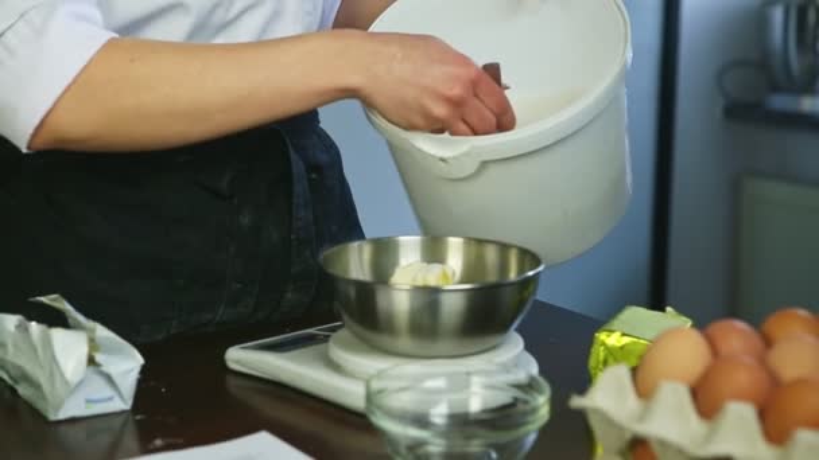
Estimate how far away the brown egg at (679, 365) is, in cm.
114.6
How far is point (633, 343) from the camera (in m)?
1.40
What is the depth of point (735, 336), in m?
1.15
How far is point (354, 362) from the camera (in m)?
1.46
